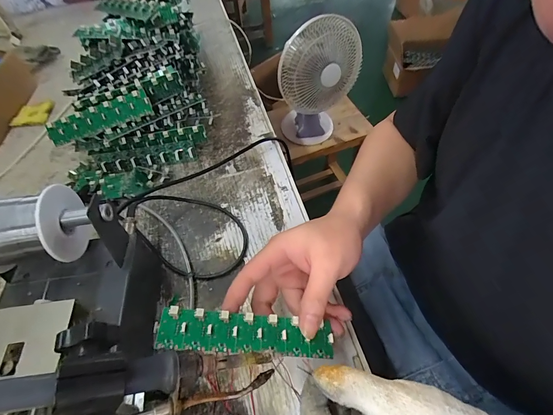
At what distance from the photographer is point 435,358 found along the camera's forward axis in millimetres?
361

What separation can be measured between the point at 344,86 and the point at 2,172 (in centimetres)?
69.3

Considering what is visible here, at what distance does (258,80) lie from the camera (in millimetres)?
1347

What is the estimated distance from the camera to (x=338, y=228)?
0.286m

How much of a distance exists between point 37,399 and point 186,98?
0.378 m

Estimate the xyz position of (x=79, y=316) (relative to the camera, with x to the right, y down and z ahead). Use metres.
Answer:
(-0.159, 0.088, 0.250)

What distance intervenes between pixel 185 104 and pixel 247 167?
0.125 m

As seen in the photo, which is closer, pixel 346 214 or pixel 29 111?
pixel 346 214

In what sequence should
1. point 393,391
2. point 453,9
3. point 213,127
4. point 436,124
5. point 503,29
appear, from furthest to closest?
point 453,9 → point 213,127 → point 436,124 → point 503,29 → point 393,391

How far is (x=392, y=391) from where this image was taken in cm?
20.0

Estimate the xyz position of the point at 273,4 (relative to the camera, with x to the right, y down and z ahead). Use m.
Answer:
(-0.020, -1.176, 1.800)

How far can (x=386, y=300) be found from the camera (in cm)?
41.8

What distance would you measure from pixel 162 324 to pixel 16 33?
0.783 metres

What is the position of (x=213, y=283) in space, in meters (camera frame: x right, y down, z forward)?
(-0.069, 0.082, 0.340)

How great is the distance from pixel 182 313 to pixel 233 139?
11.18 inches

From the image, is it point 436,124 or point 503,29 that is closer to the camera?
point 503,29

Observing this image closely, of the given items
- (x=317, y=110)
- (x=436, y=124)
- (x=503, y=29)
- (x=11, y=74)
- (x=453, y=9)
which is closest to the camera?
(x=503, y=29)

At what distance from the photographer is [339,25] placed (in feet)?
2.119

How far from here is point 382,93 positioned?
1470 millimetres

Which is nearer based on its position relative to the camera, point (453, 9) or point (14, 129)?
point (14, 129)

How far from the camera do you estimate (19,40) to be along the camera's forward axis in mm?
664

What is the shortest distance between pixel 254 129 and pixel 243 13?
1.659 metres

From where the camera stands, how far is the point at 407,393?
0.650ft
